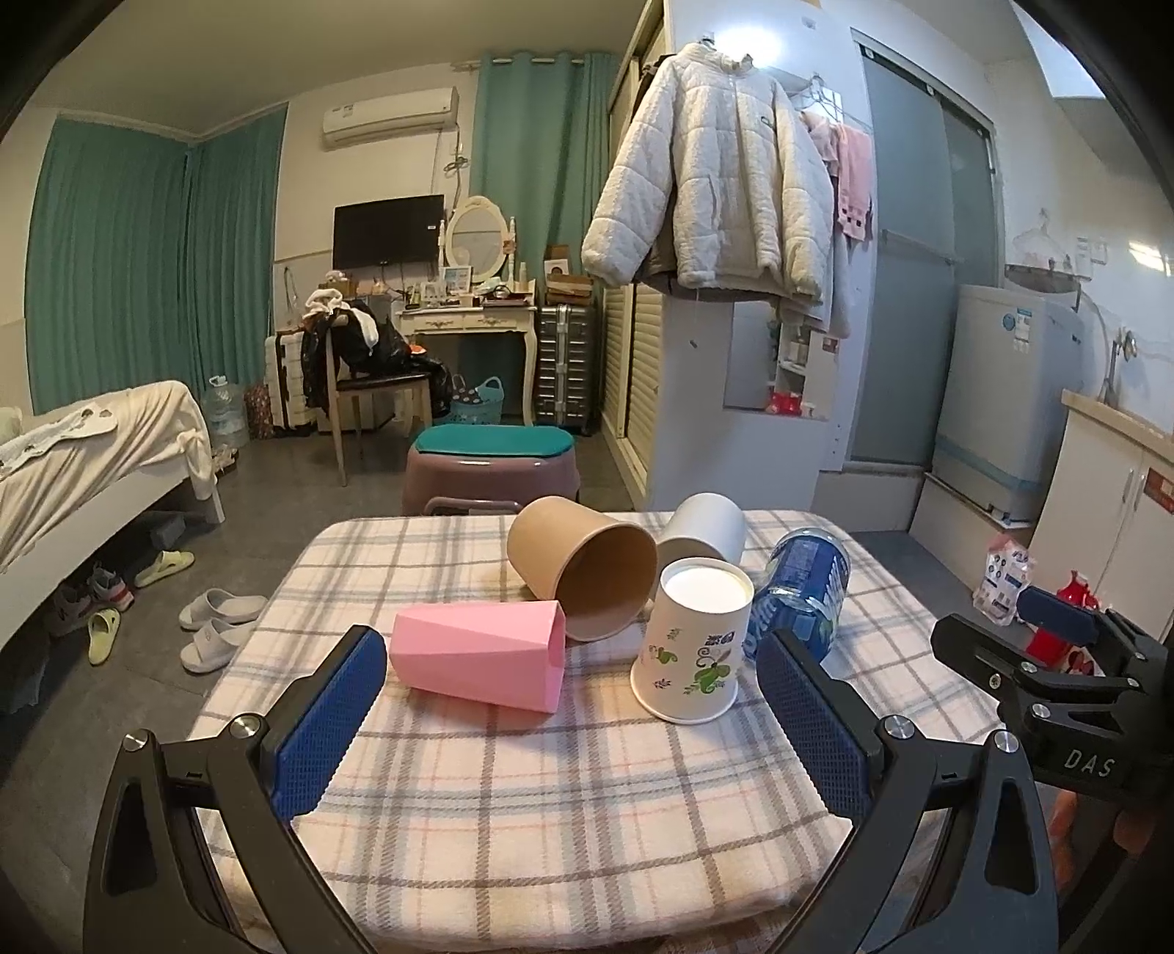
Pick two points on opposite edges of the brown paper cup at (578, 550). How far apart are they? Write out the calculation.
True size ~ 11.6 cm
Endpoints: (536, 499), (635, 618)
Size in the image = sqrt((635 - 536)**2 + (618 - 499)**2) = 155 px
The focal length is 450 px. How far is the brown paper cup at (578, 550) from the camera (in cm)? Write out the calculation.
Distance = focal length * true size / size in the image = 450 * 11.6 / 155 = 33.7 cm
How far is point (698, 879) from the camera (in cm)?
14.7
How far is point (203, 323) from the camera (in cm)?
236.4
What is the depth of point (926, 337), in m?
1.204
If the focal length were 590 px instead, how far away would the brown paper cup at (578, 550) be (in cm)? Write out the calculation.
Distance = focal length * true size / size in the image = 590 * 11.6 / 155 = 44.2 cm
